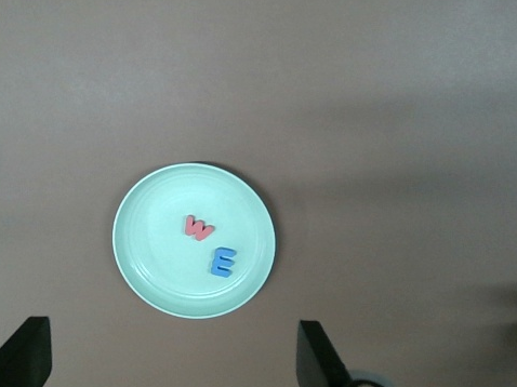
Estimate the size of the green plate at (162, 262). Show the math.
Actual size ≈ 19.9 cm
Edges: (137, 184), (251, 297)
Apparent size = √((251 − 137)² + (297 − 184)²) = 161 px
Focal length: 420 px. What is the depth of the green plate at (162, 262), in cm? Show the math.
Depth = focal length × actual size ÷ apparent size = 420 × 19.9 ÷ 161 = 51.9 cm
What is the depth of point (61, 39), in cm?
50.6
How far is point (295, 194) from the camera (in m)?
0.513
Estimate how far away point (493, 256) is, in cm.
50.3
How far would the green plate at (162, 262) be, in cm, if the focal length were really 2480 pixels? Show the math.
Depth = focal length × actual size ÷ apparent size = 2480 × 19.9 ÷ 161 = 306.5 cm
